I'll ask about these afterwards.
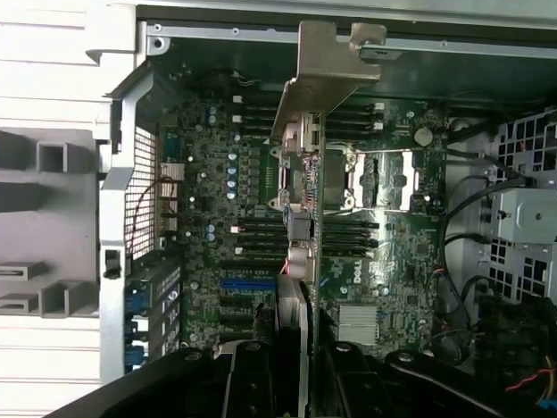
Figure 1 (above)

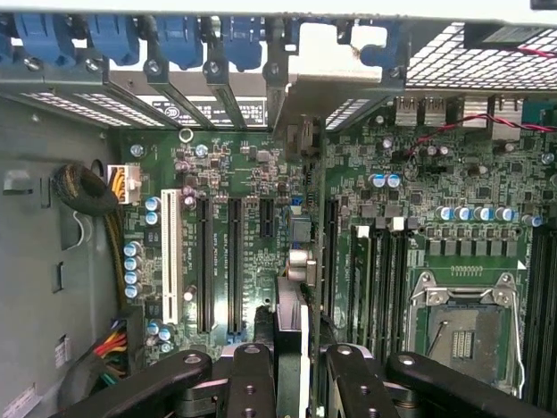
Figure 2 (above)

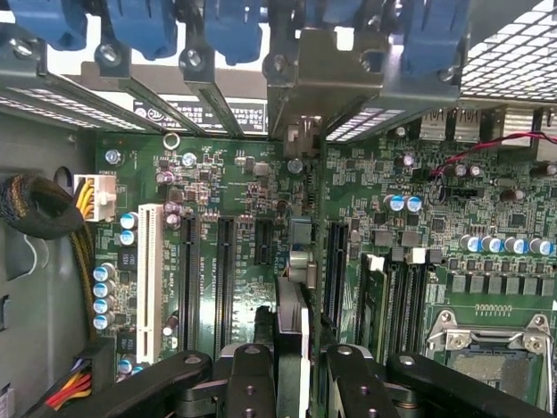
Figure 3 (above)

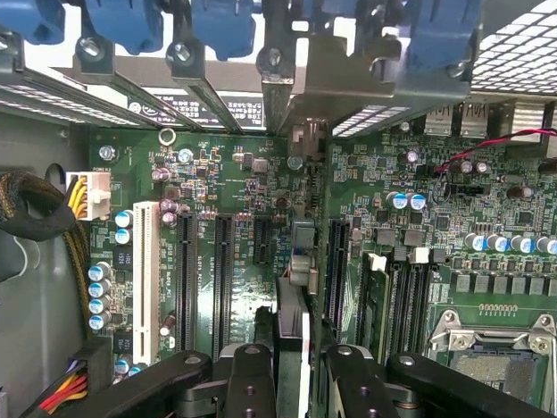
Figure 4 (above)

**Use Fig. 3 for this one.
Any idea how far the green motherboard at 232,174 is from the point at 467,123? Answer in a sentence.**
The green motherboard at 232,174 and the point at 467,123 sit about 12.5cm from each other.

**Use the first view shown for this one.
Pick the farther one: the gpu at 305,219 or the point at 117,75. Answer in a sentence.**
Out of the gpu at 305,219 and the point at 117,75, the one further from the camera is the point at 117,75.

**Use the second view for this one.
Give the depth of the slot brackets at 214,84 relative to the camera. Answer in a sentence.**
The slot brackets at 214,84 sit 12.2cm from the camera.

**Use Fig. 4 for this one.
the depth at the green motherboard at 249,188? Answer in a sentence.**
Judging by eye, the green motherboard at 249,188 is 19.0cm from the camera.

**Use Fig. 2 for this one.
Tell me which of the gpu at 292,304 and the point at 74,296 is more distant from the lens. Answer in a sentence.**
Seen from the camera, of the gpu at 292,304 and the point at 74,296 the further one is the point at 74,296.

